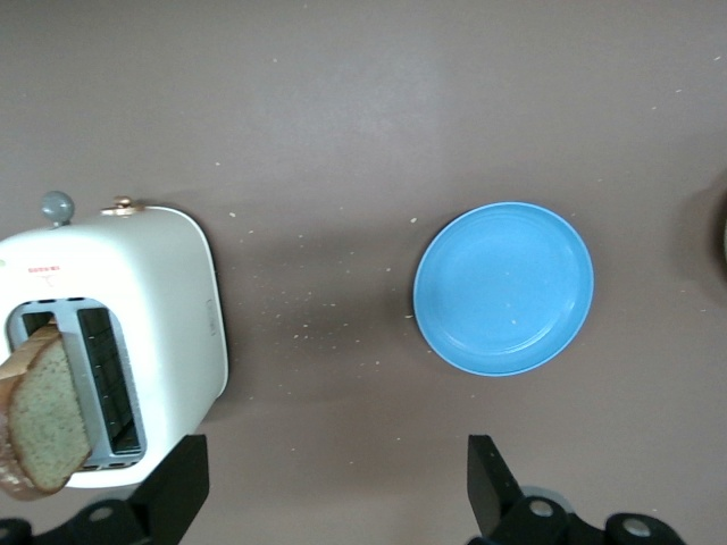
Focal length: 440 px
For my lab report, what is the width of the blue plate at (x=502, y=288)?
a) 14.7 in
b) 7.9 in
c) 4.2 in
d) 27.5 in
b)
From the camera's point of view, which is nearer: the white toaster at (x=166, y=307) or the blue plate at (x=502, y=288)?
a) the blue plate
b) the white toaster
b)
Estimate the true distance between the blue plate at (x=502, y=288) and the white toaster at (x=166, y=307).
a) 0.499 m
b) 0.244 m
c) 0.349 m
c)
